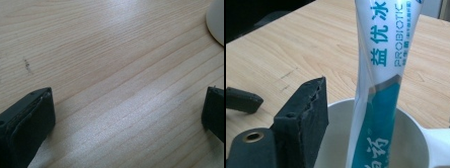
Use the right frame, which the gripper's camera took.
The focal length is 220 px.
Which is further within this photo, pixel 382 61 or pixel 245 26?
pixel 245 26

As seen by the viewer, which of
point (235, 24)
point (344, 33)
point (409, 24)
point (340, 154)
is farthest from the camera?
point (235, 24)

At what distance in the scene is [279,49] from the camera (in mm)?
380

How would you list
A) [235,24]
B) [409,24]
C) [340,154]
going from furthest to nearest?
[235,24] → [340,154] → [409,24]

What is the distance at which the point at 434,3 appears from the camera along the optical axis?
127.3cm

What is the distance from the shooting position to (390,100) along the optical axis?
0.347 ft

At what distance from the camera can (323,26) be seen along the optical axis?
424mm

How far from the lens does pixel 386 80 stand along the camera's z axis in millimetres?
102

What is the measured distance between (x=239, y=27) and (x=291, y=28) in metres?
1.137

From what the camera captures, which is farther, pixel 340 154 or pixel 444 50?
pixel 444 50

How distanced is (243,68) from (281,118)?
1.004 feet

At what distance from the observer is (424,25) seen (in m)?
0.395

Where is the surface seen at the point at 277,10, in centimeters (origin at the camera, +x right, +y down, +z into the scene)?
(-40.7, -50.2, 156.2)

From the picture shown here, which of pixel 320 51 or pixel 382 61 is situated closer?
pixel 382 61

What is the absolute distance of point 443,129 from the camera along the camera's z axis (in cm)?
12.1

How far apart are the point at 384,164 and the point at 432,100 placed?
172mm

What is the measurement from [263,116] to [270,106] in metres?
0.016

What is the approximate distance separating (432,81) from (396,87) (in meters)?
0.208

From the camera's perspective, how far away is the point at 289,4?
1610 millimetres

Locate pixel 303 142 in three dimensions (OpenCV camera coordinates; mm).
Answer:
(-11, 18, 72)

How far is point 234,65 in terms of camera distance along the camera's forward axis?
14.10 inches

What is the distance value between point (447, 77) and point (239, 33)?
1402mm

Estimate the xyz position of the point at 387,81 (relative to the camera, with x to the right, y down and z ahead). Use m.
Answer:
(0.024, -0.001, 0.102)
